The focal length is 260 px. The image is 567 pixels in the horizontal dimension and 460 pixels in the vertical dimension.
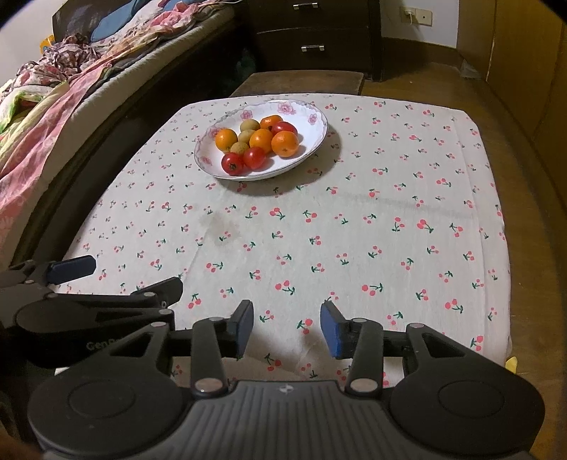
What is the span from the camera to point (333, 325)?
0.356 ft

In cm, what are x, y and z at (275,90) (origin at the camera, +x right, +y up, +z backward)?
(-2.3, 33.3, -49.5)

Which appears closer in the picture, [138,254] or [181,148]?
[138,254]

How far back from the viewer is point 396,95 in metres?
0.869

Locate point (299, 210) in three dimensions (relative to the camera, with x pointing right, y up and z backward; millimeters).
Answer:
(15, 40, -296)

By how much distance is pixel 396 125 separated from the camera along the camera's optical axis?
1.135ft

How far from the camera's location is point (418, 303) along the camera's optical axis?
0.707ft

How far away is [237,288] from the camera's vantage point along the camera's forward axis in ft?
0.855

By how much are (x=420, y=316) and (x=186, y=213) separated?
296 millimetres

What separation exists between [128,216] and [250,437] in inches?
15.47

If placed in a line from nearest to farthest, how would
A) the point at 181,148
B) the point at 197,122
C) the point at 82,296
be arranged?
the point at 82,296 < the point at 181,148 < the point at 197,122

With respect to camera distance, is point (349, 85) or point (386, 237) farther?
point (349, 85)

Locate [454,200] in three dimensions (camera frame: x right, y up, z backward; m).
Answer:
(0.196, 0.054, -0.259)

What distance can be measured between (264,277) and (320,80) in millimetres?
465

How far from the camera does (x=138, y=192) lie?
37.1 centimetres

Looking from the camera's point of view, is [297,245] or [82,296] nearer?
[82,296]

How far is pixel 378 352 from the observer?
72 mm

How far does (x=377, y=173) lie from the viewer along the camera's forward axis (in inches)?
11.93

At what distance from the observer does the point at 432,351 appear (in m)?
0.074

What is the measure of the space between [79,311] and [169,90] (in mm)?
680

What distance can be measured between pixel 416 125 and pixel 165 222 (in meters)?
0.392

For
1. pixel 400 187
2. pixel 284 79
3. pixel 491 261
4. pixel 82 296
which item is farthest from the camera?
pixel 284 79

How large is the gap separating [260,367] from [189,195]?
0.807 ft
